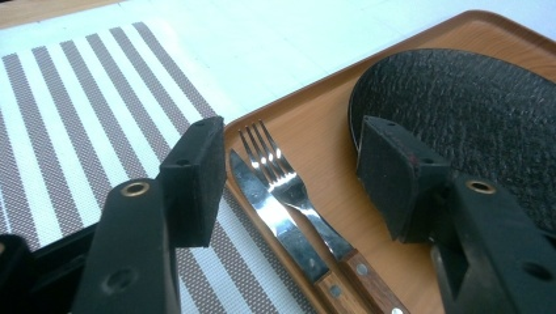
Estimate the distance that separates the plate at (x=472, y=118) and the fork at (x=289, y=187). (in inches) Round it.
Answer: Just about 6 inches.
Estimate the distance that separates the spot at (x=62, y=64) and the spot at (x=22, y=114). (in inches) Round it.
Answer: Just about 2 inches.
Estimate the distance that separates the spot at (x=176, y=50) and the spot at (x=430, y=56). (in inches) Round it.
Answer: Just about 8 inches.
